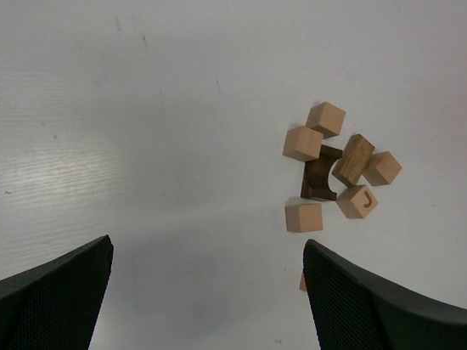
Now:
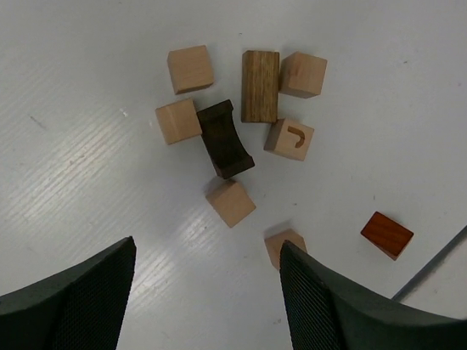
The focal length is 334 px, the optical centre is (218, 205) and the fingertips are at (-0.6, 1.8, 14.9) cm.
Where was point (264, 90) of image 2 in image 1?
[357, 162]
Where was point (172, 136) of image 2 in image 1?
[301, 146]
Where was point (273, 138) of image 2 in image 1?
[349, 194]
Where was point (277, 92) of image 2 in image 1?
[363, 169]
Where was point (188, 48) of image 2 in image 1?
[337, 107]
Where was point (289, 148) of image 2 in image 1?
[359, 204]
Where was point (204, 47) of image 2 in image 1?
[344, 113]
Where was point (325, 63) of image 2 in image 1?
[400, 168]
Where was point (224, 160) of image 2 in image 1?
[316, 185]
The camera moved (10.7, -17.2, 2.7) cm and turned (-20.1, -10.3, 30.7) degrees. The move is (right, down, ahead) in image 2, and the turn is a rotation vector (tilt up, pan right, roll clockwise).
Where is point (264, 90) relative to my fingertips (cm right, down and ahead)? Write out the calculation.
Same point in image 1: (357, 162)
Lens distortion: small
Corrected for the turn = (357, 162) rotated by (20.1, 10.3, -30.7) degrees = (372, -81)
Parallax in y = -81 - 90 = -171 px
Pixels from centre = -81 - 205 = -286 px
Depth = (focal length * move down - pixels from centre * move ahead) / parallax = (334 * (-17.2) - (-286) * 2.7) / (-171) = (-5744.8 - (-772.2)) / (-171) = -4972.6 / (-171) = 29.1 cm
Right of the camera = (x - centre x) * depth / focal length = (264 - 218) * 29.1 / 334 = 4.0 cm
Down from the camera = (y - centre y) * depth / focal length = (90 - 205) * 29.1 / 334 = -10.0 cm
From the fingertips = (right, down, depth) - fingertips = (4.0, -10.0, 29.1) - (-0.6, 1.8, 14.9) = (4.6, -11.8, 14.2) cm
Is that point where the fingertips would close? no
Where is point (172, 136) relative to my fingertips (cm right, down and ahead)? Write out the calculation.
Same point in image 1: (301, 146)
Lens distortion: small
Corrected for the turn = (301, 146) rotated by (20.1, 10.3, -30.7) degrees = (298, -54)
Parallax in y = -54 - 136 = -190 px
Pixels from centre = -54 - 205 = -259 px
Depth = (focal length * move down - pixels from centre * move ahead) / parallax = (334 * (-17.2) - (-259) * 2.7) / (-190) = (-5744.8 - (-699.3)) / (-190) = -5045.5 / (-190) = 26.6 cm
Right of the camera = (x - centre x) * depth / focal length = (172 - 218) * 26.6 / 334 = -3.7 cm
Down from the camera = (y - centre y) * depth / focal length = (136 - 205) * 26.6 / 334 = -5.5 cm
From the fingertips = (right, down, depth) - fingertips = (-3.7, -5.5, 26.6) - (-0.6, 1.8, 14.9) = (-3.1, -7.3, 11.7) cm
Is that point where the fingertips would close? no
